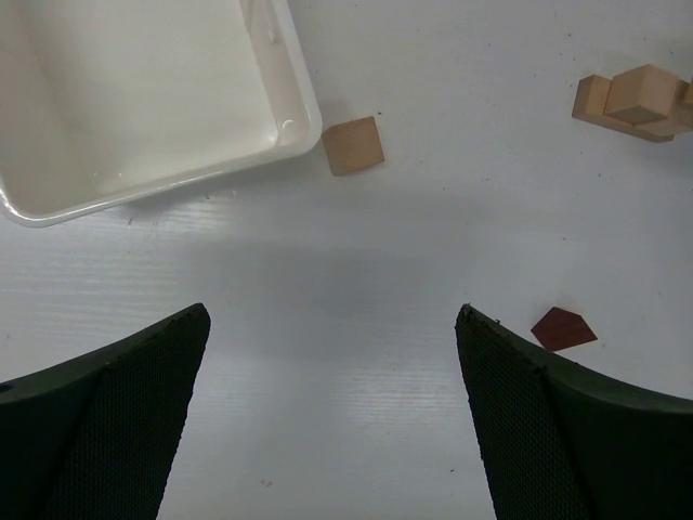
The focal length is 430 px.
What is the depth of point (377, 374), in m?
0.325
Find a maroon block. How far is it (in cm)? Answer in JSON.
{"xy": [562, 328], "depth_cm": 34.4}
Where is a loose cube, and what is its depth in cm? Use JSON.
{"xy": [353, 145], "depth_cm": 27.0}
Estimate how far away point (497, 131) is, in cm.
32.3
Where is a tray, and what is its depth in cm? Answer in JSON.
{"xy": [304, 108], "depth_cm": 19.8}
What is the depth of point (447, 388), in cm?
34.2
